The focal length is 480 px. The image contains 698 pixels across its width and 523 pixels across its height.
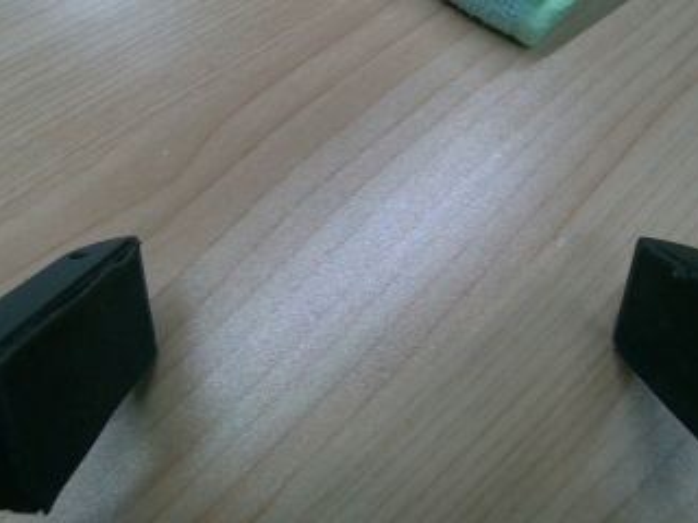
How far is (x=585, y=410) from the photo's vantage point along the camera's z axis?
0.300ft

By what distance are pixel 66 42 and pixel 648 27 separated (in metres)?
0.16

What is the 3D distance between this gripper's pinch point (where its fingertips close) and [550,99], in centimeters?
6.1

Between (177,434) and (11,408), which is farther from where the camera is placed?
(177,434)

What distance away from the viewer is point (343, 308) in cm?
10.0

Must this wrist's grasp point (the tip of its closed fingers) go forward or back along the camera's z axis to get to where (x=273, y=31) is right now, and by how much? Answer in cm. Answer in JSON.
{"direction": "forward", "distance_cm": 1.8}

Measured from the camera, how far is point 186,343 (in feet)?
0.32

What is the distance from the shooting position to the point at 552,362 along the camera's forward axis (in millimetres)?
95

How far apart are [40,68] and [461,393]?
0.13 meters

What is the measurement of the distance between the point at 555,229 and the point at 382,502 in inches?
2.70

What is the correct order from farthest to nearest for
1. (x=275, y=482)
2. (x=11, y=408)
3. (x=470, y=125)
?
(x=470, y=125), (x=275, y=482), (x=11, y=408)

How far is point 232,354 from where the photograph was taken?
96 millimetres

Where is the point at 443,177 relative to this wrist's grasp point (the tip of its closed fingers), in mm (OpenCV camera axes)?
(11, -22, 0)

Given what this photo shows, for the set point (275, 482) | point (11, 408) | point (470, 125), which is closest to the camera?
point (11, 408)

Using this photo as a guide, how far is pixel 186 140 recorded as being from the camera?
0.12 m

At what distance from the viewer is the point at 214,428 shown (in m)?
0.09

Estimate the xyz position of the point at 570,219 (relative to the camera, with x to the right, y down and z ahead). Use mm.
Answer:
(51, -10, 108)

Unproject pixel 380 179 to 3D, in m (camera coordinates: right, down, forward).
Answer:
(0.007, -0.019, 0.112)

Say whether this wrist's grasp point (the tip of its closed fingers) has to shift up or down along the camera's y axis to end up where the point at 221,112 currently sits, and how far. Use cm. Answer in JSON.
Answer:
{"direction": "up", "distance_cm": 4.0}

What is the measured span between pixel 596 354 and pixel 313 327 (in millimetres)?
58

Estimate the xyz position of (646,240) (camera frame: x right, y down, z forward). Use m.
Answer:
(0.051, -0.004, 0.079)

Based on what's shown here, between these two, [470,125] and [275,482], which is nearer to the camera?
[275,482]

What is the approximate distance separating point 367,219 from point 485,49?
62mm

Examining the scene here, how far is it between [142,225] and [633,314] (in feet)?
0.33

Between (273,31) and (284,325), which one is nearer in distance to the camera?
(284,325)

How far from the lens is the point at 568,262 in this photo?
10.4 centimetres

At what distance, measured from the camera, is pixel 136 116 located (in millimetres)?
119
